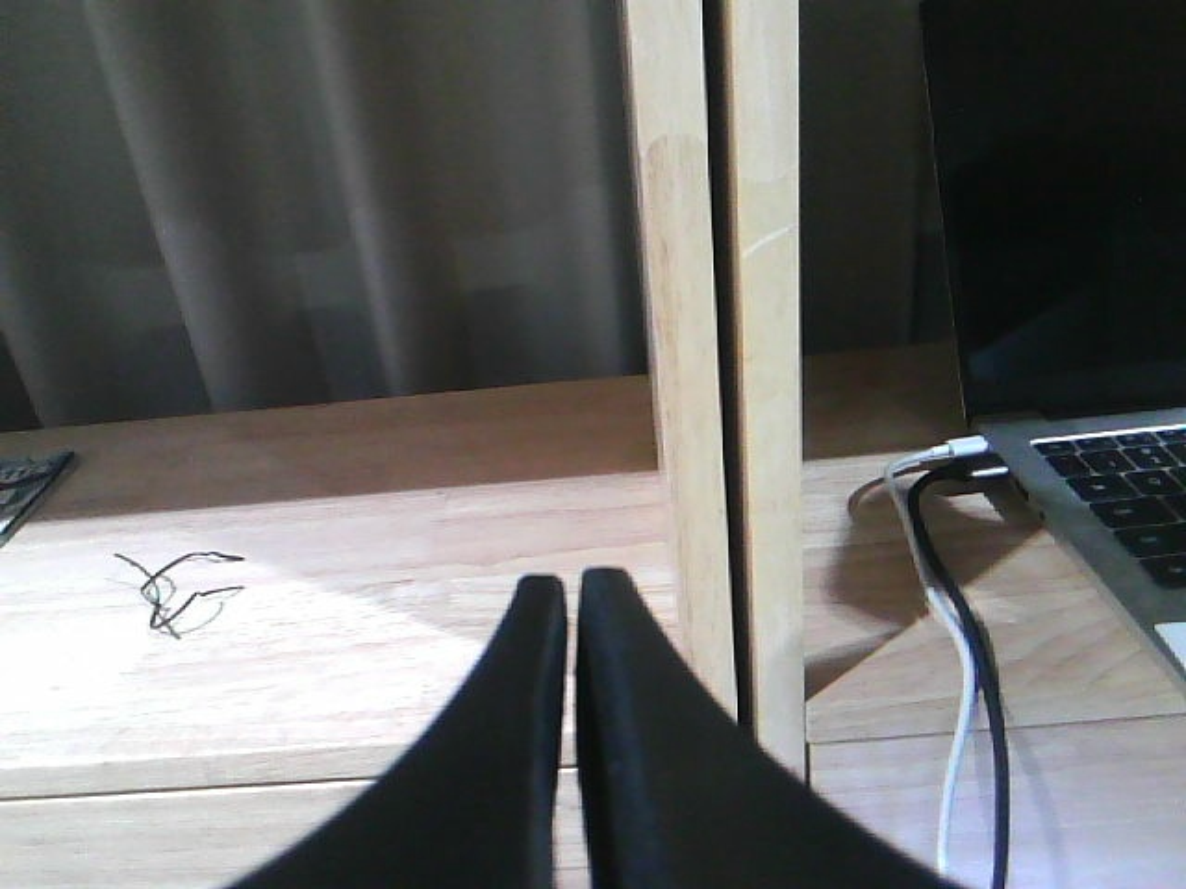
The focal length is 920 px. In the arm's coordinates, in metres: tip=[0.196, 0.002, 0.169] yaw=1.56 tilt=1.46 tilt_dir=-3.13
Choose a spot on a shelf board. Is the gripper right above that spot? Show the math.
Shelf board: pixel (371, 630)
Where the gripper would land: below the picture
Error right in the picture ≈ -0.105 m
Error up in the picture ≈ 0.206 m
Picture right, in the arm's axes = (cos(yaw), sin(yaw)) = (cos(1.56), sin(1.56)) = (0.011, 1.000)
Picture up, in the arm's axes = (-sin(yaw), cos(yaw)) = (-1.000, 0.011)
Move = error right · picture right + error up · picture up = -0.105 · (0.011, 1.000) + 0.206 · (-1.000, 0.011) = (-0.207, -0.103) m
Target = tip + move = (0.196, 0.002) + (-0.207, -0.103) = (-0.011, -0.101) m
Length of the move = √((-0.207)² + (-0.103)²) = 0.231 m
Lined up (within 0.02 m)? 0.231 ≥ 0.02, so no
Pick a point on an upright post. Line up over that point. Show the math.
Upright post: pixel (706, 334)
Where the gripper would land: below the picture
Error right in the picture ≈ 0.036 m
Error up in the picture ≈ 0.146 m
Picture right, in the arm's axes = (cos(yaw), sin(yaw)) = (cos(1.56), sin(1.56)) = (0.011, 1.000)
Picture up, in the arm's axes = (-sin(yaw), cos(yaw)) = (-1.000, 0.011)
Move = error right · picture right + error up · picture up = 0.036 · (0.011, 1.000) + 0.146 · (-1.000, 0.011) = (-0.146, 0.038) m
Target = tip + move = (0.196, 0.002) + (-0.146, 0.038) = (0.050, 0.040) m
Length of the move = √((-0.146)² + 0.038²) = 0.151 m
Already lined up (within 0.02 m)? 0.151 ≥ 0.02, so no
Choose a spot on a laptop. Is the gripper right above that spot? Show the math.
Laptop: pixel (1112, 482)
Where the gripper would land: below the picture
Error right in the picture ≈ 0.217 m
Error up in the picture ≈ 0.242 m
Picture right, in the arm's axes = (cos(yaw), sin(yaw)) = (cos(1.56), sin(1.56)) = (0.011, 1.000)
Picture up, in the arm's axes = (-sin(yaw), cos(yaw)) = (-1.000, 0.011)
Move = error right · picture right + error up · picture up = 0.217 · (0.011, 1.000) + 0.242 · (-1.000, 0.011) = (-0.240, 0.220) m
Target = tip + move = (0.196, 0.002) + (-0.240, 0.220) = (-0.044, 0.222) m
Length of the move = √((-0.240)² + 0.220²) = 0.326 m
Lined up (within 0.02 m)? 0.326 ≥ 0.02, so no
